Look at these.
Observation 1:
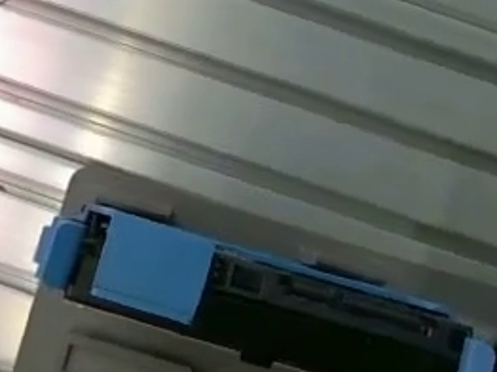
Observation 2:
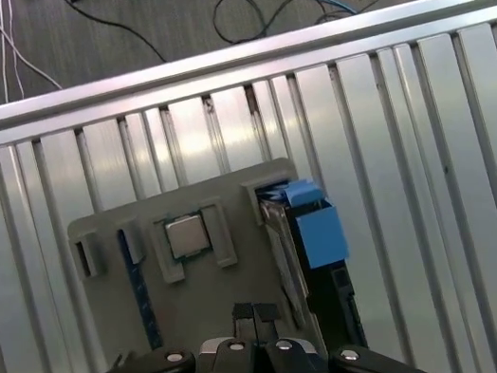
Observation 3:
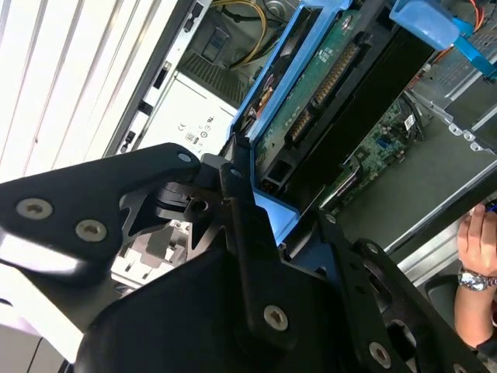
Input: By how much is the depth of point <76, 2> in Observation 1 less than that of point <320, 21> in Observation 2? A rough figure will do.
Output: 862 mm
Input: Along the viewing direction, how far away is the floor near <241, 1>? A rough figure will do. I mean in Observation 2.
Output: 1182 mm
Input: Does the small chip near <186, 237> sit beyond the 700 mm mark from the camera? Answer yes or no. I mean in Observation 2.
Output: no
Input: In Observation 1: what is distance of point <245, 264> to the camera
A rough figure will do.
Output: 188 mm
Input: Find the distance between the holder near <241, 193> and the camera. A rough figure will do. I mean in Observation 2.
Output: 332 mm
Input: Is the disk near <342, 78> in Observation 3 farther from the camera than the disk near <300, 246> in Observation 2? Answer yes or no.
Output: no
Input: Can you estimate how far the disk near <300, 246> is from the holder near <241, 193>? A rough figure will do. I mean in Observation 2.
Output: 149 mm
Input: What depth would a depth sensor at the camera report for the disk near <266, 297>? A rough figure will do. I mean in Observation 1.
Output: 188 mm
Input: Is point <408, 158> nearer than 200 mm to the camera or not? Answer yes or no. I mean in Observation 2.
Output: no
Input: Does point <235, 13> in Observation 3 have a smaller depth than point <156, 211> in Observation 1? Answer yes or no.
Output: no
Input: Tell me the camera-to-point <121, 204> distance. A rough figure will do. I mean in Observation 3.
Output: 87 mm
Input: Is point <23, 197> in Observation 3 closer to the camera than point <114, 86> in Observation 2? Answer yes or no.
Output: yes
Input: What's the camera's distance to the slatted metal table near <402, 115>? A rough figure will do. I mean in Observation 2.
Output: 353 mm
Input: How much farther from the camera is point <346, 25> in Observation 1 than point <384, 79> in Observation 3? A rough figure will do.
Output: 249 mm
